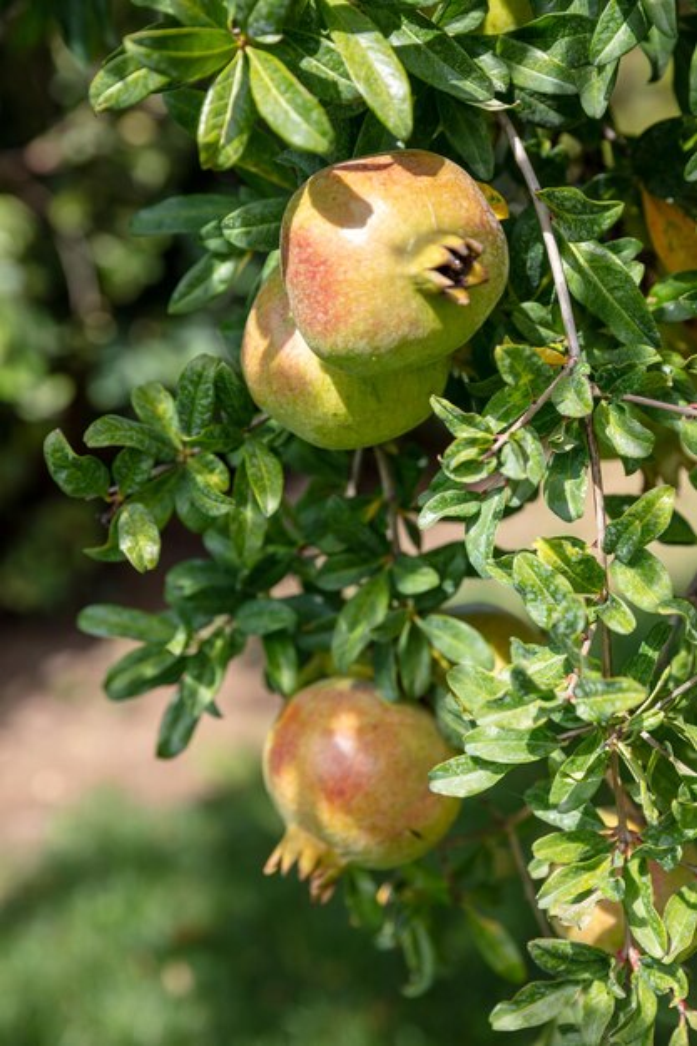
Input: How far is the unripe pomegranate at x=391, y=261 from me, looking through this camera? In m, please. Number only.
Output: 0.671
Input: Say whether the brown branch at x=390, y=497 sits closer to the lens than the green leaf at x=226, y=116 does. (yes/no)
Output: No
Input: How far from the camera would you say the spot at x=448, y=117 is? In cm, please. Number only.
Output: 73.7
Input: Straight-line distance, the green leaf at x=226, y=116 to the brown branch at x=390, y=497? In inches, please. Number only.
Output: 10.6
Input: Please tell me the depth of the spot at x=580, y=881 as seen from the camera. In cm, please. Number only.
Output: 69.8
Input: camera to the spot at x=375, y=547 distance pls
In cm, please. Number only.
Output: 88.1
